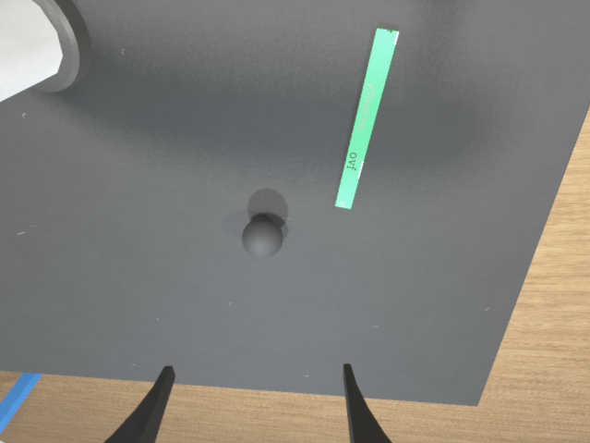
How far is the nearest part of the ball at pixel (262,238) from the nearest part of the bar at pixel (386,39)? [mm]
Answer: 61
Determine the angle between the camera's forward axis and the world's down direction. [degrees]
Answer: 41
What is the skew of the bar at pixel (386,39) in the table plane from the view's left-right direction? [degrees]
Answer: 84
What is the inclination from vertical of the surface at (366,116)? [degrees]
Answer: 90
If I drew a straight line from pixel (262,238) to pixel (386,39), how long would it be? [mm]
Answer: 199
